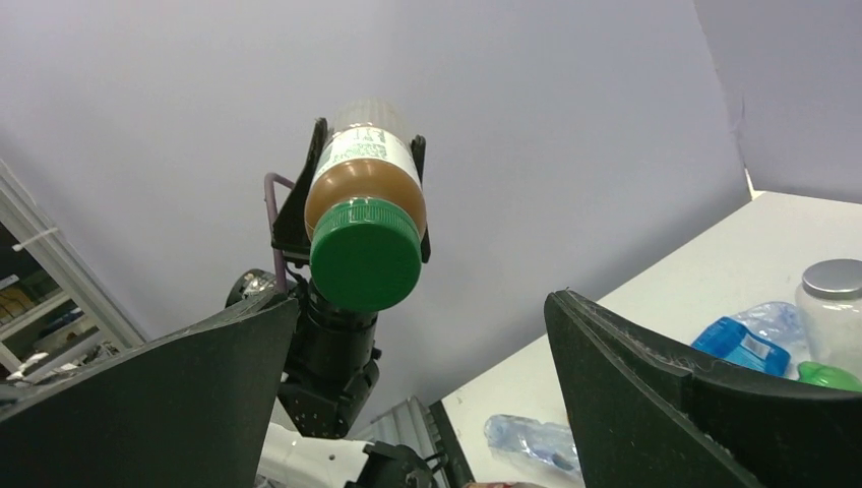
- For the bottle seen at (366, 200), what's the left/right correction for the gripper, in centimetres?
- 1.9 centimetres to the left, approximately.
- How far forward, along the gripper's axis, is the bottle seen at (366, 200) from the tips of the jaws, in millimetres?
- The bottle seen at (366, 200): 31 millimetres.
